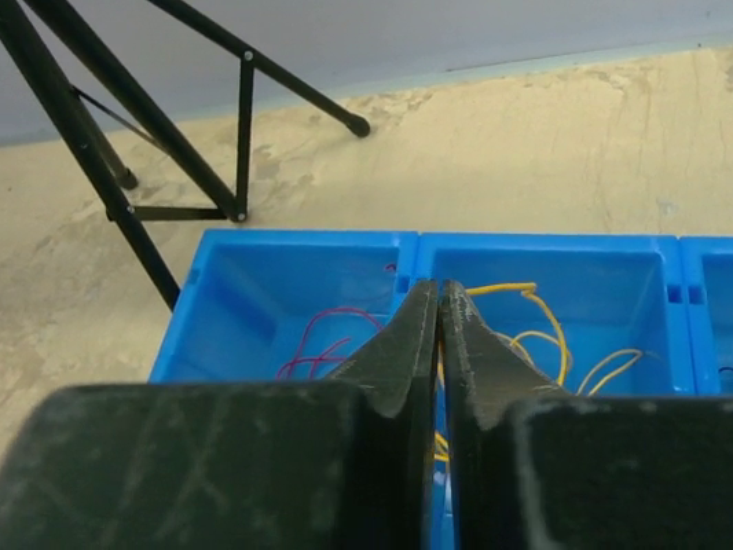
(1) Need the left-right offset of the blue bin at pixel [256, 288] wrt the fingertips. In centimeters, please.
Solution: 14.0 cm left.
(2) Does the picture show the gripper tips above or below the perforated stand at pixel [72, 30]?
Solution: Below.
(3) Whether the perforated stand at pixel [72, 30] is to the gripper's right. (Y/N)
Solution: N.
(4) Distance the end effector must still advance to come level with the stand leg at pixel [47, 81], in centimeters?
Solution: 17.0 cm.
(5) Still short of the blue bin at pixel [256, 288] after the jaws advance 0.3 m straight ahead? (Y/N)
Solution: N.
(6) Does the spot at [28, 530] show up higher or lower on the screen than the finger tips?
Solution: Lower.
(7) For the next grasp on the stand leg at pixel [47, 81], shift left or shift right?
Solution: Left.
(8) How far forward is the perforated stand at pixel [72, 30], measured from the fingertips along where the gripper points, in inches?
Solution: 8.4 in.
